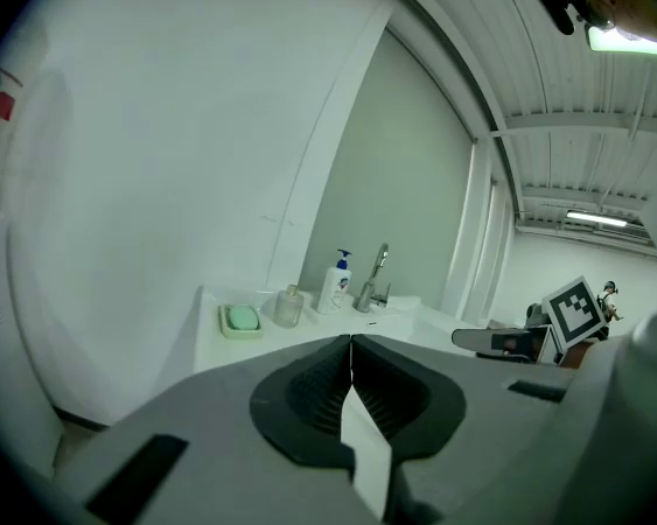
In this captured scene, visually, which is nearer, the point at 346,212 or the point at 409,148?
the point at 346,212

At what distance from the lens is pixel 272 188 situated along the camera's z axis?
44.4cm

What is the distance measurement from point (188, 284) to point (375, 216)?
0.791 m

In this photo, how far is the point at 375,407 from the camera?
8.7 centimetres

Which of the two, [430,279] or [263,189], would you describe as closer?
[263,189]

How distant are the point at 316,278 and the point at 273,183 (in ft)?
1.402

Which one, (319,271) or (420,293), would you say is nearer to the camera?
(319,271)

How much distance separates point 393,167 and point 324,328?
0.854m

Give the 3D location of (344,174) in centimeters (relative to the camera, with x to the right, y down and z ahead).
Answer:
(6.5, -37.7, 69.8)

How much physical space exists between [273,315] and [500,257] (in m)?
3.746

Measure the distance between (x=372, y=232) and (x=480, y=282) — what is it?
2323 mm

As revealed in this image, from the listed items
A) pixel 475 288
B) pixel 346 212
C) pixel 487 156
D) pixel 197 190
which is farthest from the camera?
pixel 475 288

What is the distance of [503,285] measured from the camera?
2.803 meters

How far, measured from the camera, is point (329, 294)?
1.682ft

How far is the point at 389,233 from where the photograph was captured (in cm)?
91.8

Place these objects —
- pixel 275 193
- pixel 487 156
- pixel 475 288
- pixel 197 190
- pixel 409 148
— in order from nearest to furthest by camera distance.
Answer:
pixel 197 190 < pixel 275 193 < pixel 409 148 < pixel 487 156 < pixel 475 288

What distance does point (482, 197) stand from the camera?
131.3 cm

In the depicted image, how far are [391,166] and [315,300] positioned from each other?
77.5cm

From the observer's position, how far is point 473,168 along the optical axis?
1.376 meters

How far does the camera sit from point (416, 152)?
89.0cm

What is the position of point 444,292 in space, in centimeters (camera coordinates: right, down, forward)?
(114.3, 31.5, 153.8)

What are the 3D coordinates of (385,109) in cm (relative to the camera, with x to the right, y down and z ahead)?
(28.6, -81.5, 70.9)

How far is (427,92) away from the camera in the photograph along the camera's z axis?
839 mm
